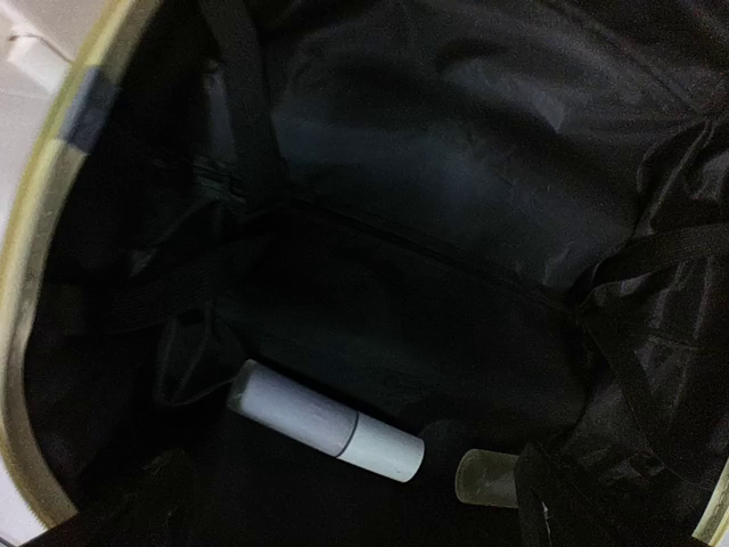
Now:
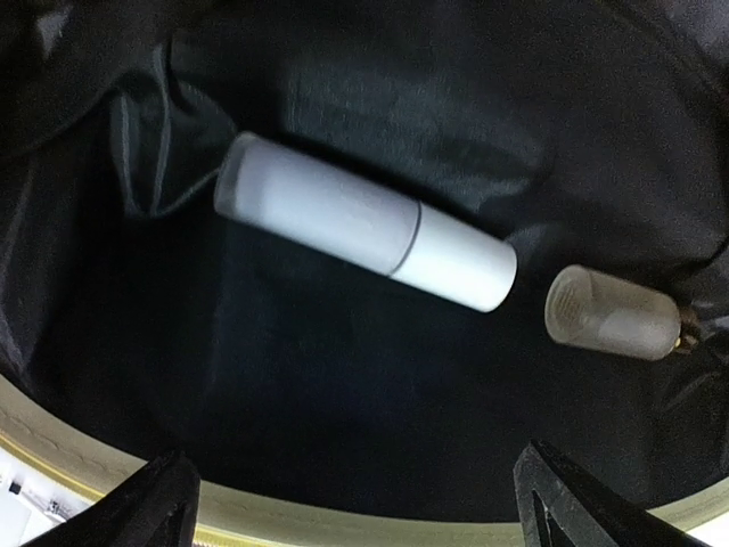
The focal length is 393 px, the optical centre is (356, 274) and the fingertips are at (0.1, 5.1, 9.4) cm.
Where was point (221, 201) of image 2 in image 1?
[231, 401]
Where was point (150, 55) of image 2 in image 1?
[203, 303]
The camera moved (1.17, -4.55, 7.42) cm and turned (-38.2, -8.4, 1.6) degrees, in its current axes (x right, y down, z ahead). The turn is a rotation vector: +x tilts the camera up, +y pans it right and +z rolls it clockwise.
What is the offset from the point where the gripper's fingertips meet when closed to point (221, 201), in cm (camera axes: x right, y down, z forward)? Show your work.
Same point in image 1: (231, 401)
Lens distortion: small
With the camera's turn undone = (231, 401) rotated by (38.2, 8.4, -1.6) degrees = (293, 131)
Disparity in x = 293 - 221 = 72 px
Pixels from centre = 293 - 356 = -63 px
Depth = (focal length * move right - pixels from centre * move ahead) / disparity = (393 * 1.17 - (-63) * 7.42) / 72 = (459.81 - (-467.46)) / 72 = 927.27 / 72 = 12.9 cm
Right of the camera: about -4.7 cm
Down from the camera: about -2.5 cm
From the fingertips = (right, down, depth) - fingertips = (-4.7, -2.5, 12.9) - (0.1, 5.1, 9.4) = (-4.8, -7.6, 3.5) cm
Between the fingers? no
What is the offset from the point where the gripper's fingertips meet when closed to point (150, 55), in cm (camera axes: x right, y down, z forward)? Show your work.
Same point in image 1: (203, 303)
Lens distortion: too large to triangulate
Depth: about 10.1 cm
Right of the camera: about -6.6 cm
Down from the camera: about -7.1 cm
From the fingertips = (right, down, depth) - fingertips = (-6.6, -7.1, 10.1) - (0.1, 5.1, 9.4) = (-6.7, -12.2, 0.7) cm
Between the fingers? no
